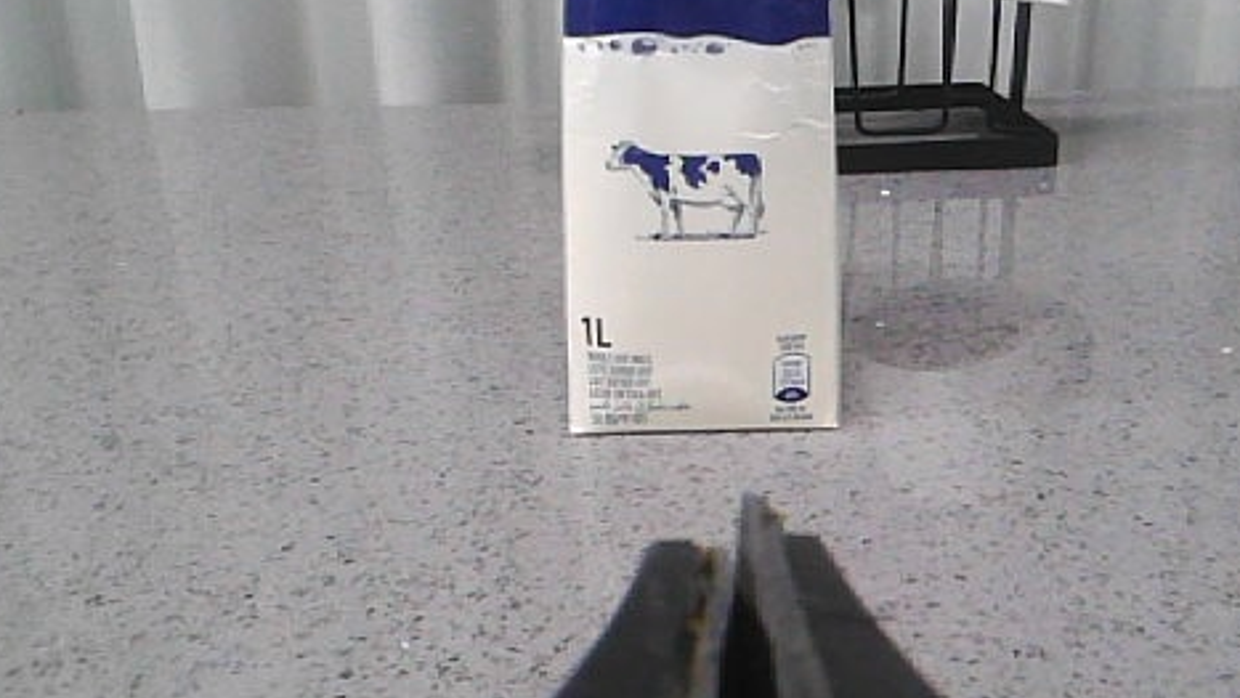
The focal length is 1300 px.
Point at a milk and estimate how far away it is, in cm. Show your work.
Pixel: (694, 91)
Edges: (562, 91), (832, 84)
Size in the image = √((832 - 562)² + (91 - 84)²) = 270 px
Actual size ≈ 6.6 cm
Depth = focal length · actual size / size in the image = 1300 · 6.6 / 270 = 31.8 cm
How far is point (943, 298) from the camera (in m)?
0.46
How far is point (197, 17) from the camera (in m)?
0.75
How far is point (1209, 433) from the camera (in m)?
0.36
